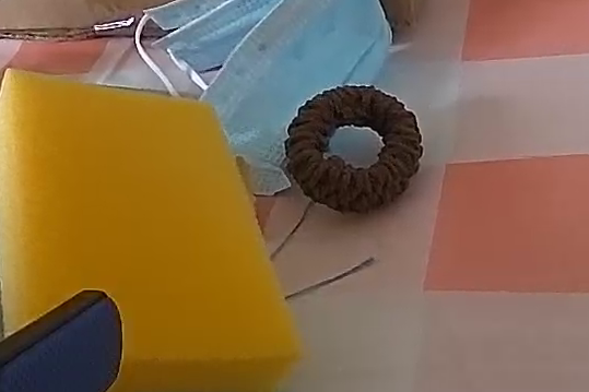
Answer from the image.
**Question:** To crop away whatever lies beyond the yellow sponge seen at (118, 192), on the side opposite the brown scrunchie seen at (349, 187), which edge of the image would you trim, right or left?
[a] right [b] left
**Answer:** [b] left

**Question:** Which of the image's two halves, left or right, should you print if you want the yellow sponge seen at (118, 192) out of the print?
[a] left [b] right
**Answer:** [b] right

**Question:** If a horizontal line swept down the image from its top edge, which would it touch first, the brown scrunchie seen at (349, 187) or the blue face mask seen at (294, 24)?
[a] the brown scrunchie [b] the blue face mask
**Answer:** [b] the blue face mask

